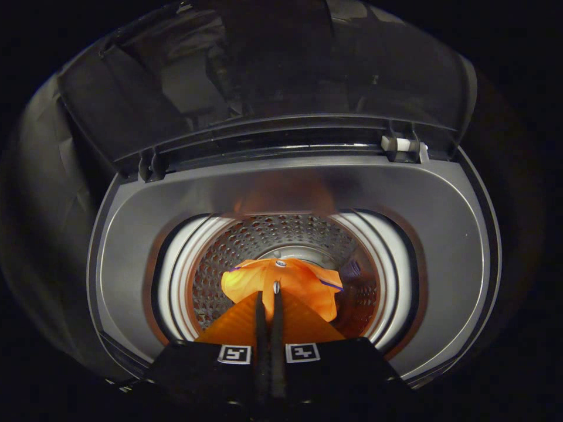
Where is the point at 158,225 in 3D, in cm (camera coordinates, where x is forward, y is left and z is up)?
(15.4, 11.5, -1.5)

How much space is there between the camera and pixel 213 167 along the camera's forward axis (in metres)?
0.126

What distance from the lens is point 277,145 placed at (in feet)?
0.414

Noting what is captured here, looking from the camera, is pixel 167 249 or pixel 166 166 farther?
pixel 167 249

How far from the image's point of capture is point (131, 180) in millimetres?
139

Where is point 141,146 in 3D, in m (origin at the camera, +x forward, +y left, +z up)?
(0.122, 0.116, 0.064)

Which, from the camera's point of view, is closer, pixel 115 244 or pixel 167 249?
pixel 115 244

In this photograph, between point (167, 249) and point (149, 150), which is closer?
point (149, 150)

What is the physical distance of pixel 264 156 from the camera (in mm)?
123

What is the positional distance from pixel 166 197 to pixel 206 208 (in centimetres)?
3.7

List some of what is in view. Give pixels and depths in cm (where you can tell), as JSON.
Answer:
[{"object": "crumpled orange cloth garment", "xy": [294, 281]}, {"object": "raised dark lid", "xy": [264, 75]}, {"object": "grey top-loading washing machine", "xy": [135, 234], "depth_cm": 13.6}]

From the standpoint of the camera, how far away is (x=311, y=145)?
0.400ft

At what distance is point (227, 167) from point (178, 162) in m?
0.051

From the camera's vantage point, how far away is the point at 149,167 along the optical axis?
13.0 cm

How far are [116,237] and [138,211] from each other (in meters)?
0.035

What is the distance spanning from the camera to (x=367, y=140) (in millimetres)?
117

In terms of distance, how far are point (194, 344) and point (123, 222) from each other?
0.136 m

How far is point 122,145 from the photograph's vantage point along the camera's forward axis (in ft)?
0.380
